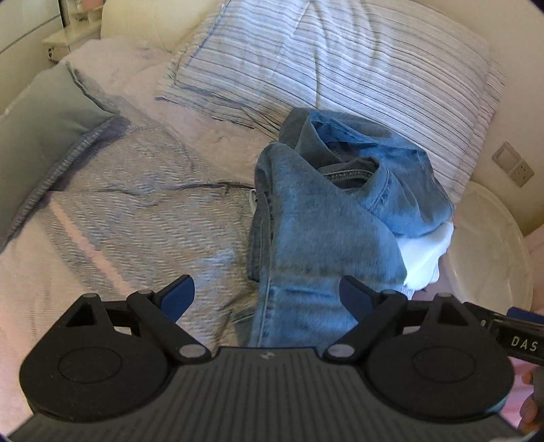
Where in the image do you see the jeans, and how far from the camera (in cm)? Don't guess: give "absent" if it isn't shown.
column 323, row 238, 28.3 centimetres
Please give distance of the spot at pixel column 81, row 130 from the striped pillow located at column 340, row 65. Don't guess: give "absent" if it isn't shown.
53.9 centimetres
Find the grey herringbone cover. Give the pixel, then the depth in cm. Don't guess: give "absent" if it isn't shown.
column 143, row 218, 41.5 centimetres
